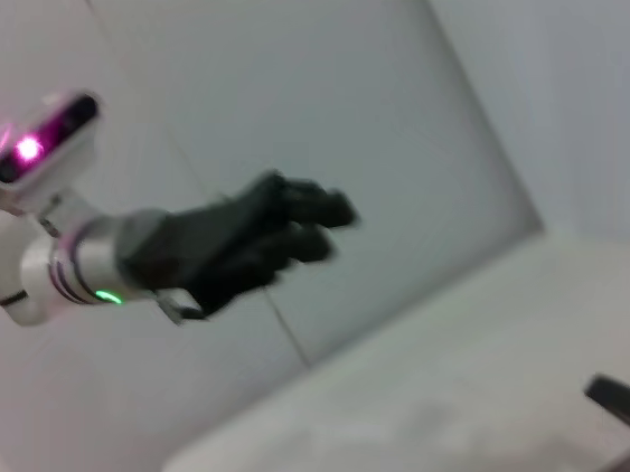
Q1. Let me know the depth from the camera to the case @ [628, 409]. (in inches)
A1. 14.9 inches

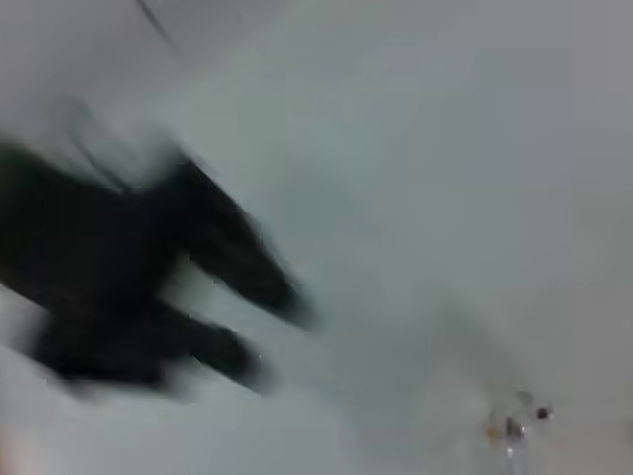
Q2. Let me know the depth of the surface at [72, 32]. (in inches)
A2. 25.8 inches

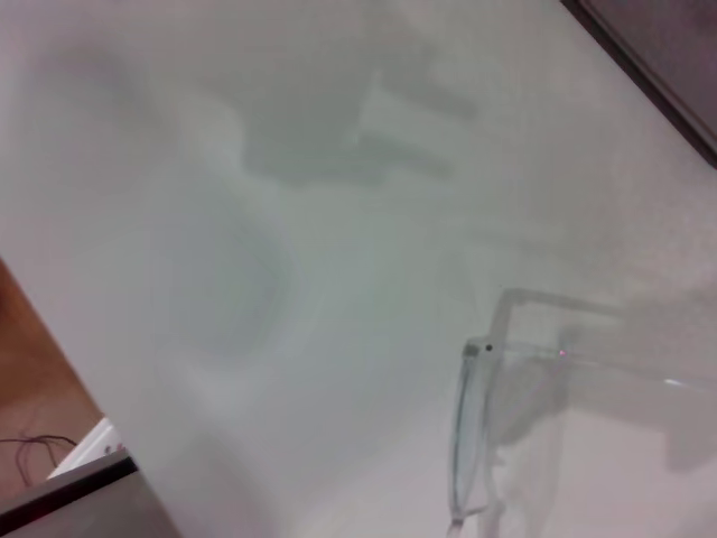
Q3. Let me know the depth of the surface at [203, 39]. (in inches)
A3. 12.1 inches

